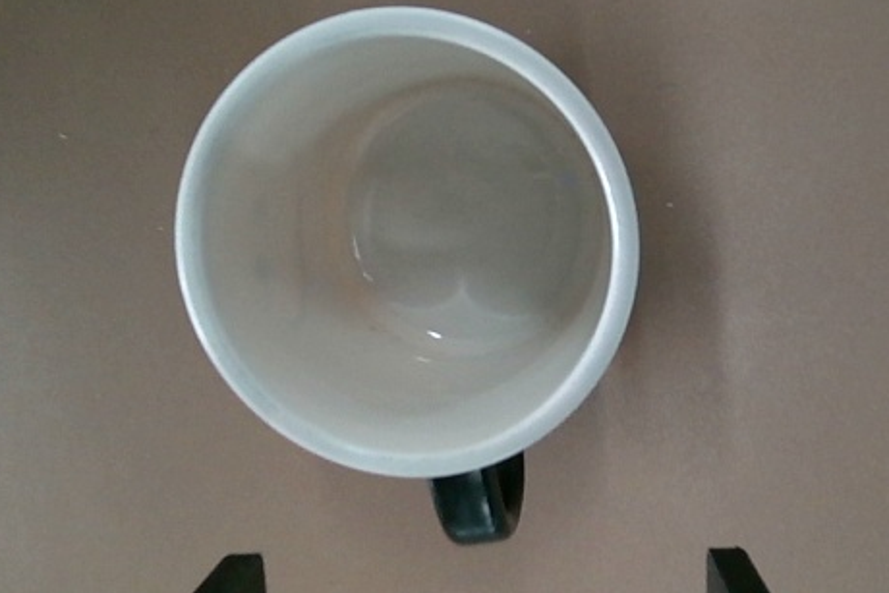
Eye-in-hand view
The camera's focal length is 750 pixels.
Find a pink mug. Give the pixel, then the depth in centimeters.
pink mug not visible

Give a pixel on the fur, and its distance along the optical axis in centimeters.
fur not visible

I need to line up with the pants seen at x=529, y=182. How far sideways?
not in view

Point to a mug.
x=408, y=236

